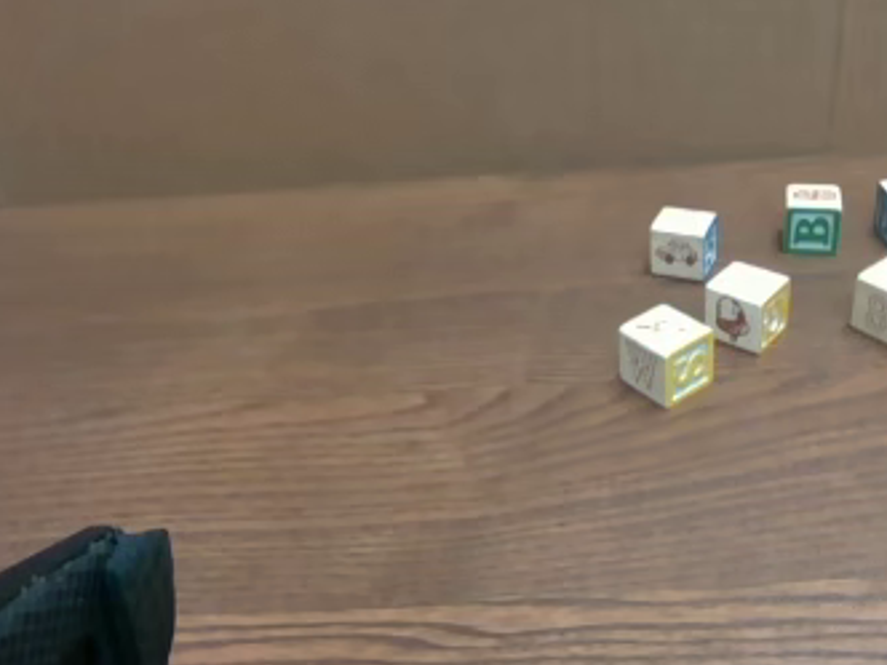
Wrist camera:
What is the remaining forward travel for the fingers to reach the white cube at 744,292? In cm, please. 29.4
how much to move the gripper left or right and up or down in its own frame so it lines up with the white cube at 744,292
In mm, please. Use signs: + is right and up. [+83, -117]
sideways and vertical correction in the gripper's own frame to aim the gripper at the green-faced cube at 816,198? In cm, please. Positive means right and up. [+14.0, -10.7]
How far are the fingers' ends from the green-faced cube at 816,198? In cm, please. 42.7
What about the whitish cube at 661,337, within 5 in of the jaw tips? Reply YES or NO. NO
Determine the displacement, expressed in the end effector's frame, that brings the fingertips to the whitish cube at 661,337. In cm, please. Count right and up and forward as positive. [+4.1, -12.2, +26.0]
